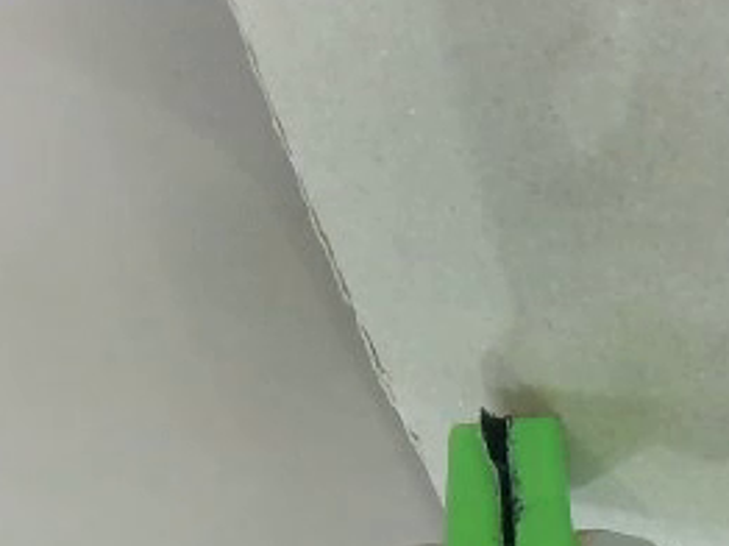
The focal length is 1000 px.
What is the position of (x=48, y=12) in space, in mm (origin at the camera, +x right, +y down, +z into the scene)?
(-64, -51, 190)

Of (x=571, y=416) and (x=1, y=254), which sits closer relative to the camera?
(x=571, y=416)

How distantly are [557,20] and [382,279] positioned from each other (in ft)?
0.158

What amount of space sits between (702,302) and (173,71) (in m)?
0.115

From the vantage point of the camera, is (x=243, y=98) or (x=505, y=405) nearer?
(x=505, y=405)

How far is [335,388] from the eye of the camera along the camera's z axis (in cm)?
23.0

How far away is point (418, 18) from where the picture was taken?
0.388ft

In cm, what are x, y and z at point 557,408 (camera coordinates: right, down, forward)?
(2.8, 2.0, 14.3)

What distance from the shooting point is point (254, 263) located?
0.215 m

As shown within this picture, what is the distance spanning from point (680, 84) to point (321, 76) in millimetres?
46

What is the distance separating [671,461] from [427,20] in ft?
0.237

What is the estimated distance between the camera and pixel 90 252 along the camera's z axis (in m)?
0.219

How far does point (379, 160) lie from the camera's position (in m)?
0.132

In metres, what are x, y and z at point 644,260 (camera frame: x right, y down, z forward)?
(0.035, -0.001, 0.124)

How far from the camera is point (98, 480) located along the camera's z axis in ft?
0.850

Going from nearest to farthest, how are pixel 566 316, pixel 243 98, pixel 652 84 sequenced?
pixel 652 84 < pixel 566 316 < pixel 243 98

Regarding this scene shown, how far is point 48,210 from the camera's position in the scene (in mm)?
215

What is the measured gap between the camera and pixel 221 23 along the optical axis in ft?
0.612

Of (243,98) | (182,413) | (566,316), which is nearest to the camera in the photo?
(566,316)

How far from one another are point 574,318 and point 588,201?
1.8cm

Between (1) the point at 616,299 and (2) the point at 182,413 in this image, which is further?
(2) the point at 182,413

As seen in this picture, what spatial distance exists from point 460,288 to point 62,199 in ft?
0.361

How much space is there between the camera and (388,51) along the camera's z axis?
12.3 cm
